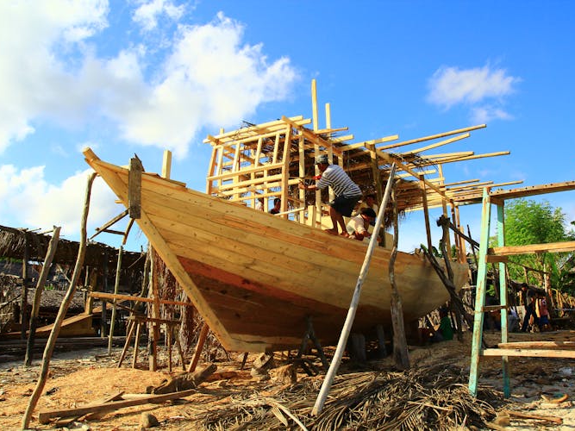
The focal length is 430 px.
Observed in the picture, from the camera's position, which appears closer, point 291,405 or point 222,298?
point 291,405

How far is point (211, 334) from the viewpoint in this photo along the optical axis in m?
8.57

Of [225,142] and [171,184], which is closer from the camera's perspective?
[171,184]

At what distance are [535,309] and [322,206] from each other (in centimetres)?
867

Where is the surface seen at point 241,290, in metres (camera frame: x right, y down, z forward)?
(-0.57, 0.95, 5.45)

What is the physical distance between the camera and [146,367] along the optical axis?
7.56 metres

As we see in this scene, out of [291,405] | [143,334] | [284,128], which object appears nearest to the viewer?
[291,405]

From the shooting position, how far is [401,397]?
3.63m

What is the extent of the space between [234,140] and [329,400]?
5.27m

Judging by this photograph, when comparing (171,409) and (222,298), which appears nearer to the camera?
(171,409)

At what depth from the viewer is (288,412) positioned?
11.4ft

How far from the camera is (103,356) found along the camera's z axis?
376 inches

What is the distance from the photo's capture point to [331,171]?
603 cm

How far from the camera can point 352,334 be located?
22.3 ft

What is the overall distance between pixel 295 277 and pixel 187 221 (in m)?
1.56

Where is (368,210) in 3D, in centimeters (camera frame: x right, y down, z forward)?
(133, -8, 704)

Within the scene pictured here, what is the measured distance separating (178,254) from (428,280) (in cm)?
480

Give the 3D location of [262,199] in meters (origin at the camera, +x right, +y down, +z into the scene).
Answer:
(-0.49, -0.32, 8.56)

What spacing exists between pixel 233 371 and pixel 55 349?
5772 mm

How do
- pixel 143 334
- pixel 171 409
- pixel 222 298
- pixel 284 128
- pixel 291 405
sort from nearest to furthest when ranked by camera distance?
1. pixel 291 405
2. pixel 171 409
3. pixel 222 298
4. pixel 284 128
5. pixel 143 334

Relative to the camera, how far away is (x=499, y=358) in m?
5.99

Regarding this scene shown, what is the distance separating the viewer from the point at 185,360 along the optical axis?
27.8 feet

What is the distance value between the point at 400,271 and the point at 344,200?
5.88 feet
